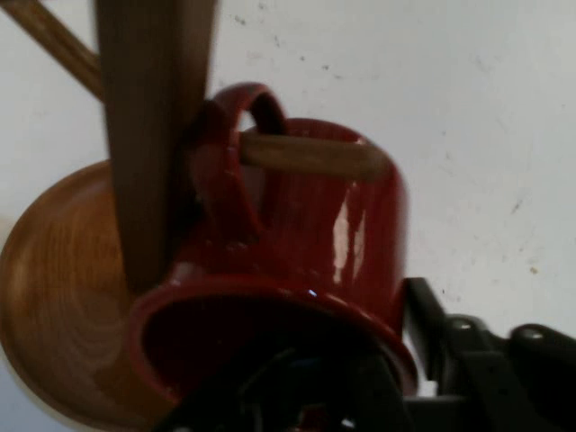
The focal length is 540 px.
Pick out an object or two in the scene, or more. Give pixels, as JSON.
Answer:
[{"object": "low peg", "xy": [306, 154]}, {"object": "upright post", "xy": [152, 134]}, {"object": "red mug", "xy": [342, 235]}]

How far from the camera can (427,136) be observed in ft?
1.280

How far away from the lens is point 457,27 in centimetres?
46.4

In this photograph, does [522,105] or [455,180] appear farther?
[522,105]

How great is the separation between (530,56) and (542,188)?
142 mm

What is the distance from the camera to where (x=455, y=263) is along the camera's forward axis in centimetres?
33.7

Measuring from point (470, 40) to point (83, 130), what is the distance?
0.317m

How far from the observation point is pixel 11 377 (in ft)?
0.836

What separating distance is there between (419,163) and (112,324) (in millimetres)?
227

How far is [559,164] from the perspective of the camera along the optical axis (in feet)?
1.313

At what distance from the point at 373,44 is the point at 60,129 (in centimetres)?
24.3

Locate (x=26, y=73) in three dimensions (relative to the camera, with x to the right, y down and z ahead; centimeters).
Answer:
(-16.6, -9.0, 34.8)

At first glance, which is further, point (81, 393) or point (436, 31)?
point (436, 31)

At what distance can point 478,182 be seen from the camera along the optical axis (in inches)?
14.80

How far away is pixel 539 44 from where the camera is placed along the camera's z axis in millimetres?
473

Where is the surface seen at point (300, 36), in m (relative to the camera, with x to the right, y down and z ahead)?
(0.009, -0.138, 0.420)

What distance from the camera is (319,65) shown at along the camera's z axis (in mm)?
408

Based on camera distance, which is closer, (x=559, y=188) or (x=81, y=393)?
(x=81, y=393)
